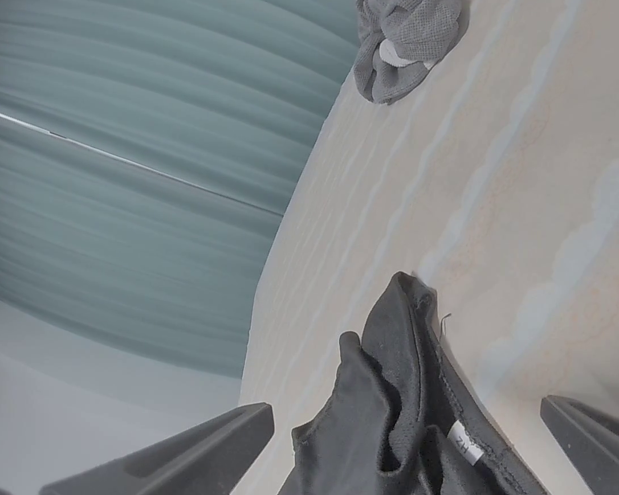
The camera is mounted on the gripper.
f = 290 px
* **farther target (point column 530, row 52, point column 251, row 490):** Point column 251, row 490
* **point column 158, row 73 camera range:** 135.8 cm
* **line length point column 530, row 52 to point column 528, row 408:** 19.4 cm
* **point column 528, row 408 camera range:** 7.7 cm
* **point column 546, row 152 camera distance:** 10.1 cm
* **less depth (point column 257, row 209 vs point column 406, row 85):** Point column 406, row 85
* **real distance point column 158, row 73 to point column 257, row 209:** 89.6 cm
